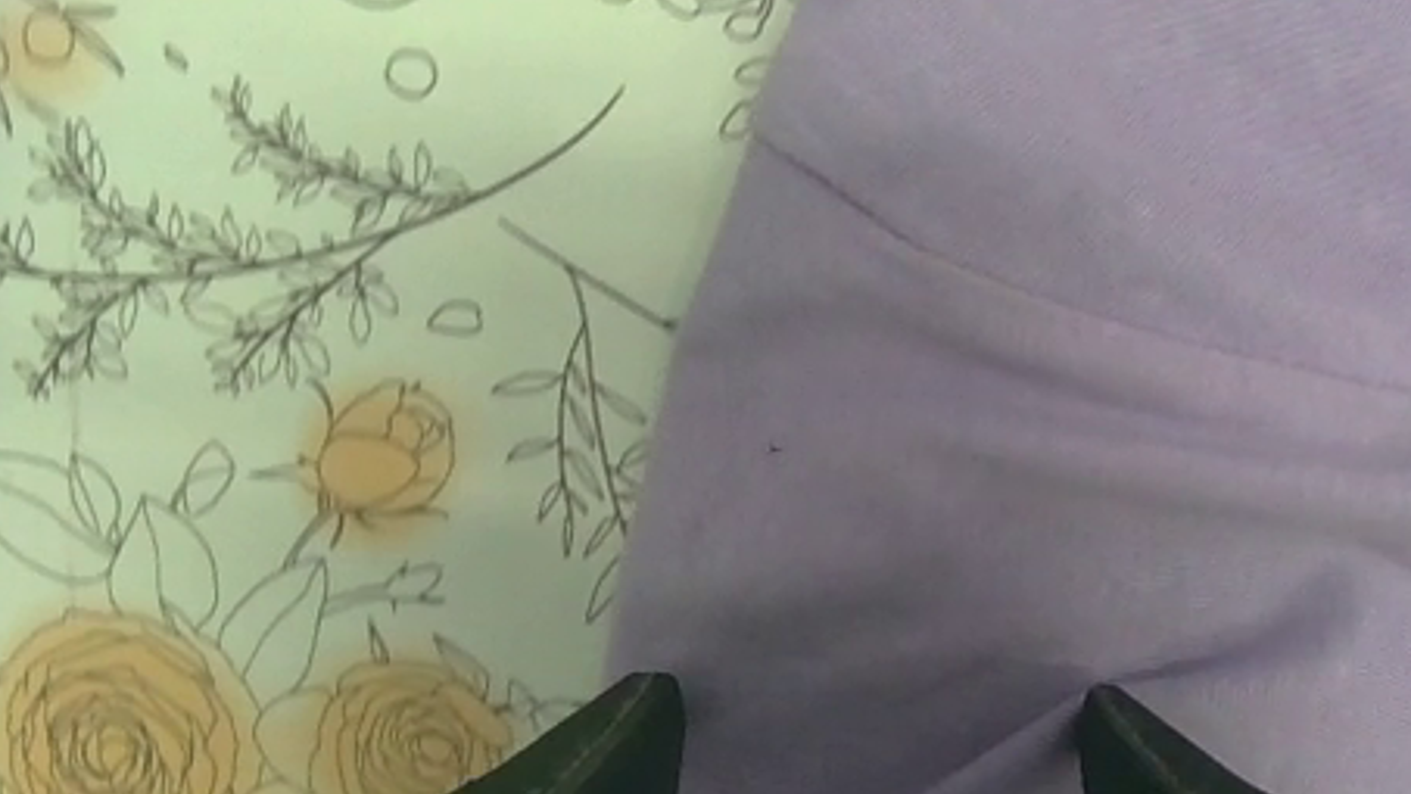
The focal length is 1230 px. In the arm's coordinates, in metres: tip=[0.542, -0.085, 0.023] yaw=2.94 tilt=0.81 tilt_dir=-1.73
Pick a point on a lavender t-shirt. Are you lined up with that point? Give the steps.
Lavender t-shirt: pixel (1303, 288)
Where the gripper would land, going straight down: (872, 703)
Error right in the picture: about 0.051 m
Error up in the picture: about 0.051 m
Picture right, in the arm's axes = (cos(yaw), sin(yaw)) = (cos(2.94), sin(2.94)) = (-0.980, 0.200)
Picture up, in the arm's axes = (-sin(yaw), cos(yaw)) = (-0.200, -0.980)
Move = error right * picture right + error up * picture up = 0.051 * (-0.980, 0.200) + 0.051 * (-0.200, -0.980) = (-0.060, -0.040) m
New position = tip + move = (0.542, -0.085) + (-0.060, -0.040) = (0.482, -0.125) m
Length of the move = sqrt((-0.060)^2 + (-0.040)^2) = 0.072 m
Lined up (within 0.02 m)? 0.072 >= 0.02, so no
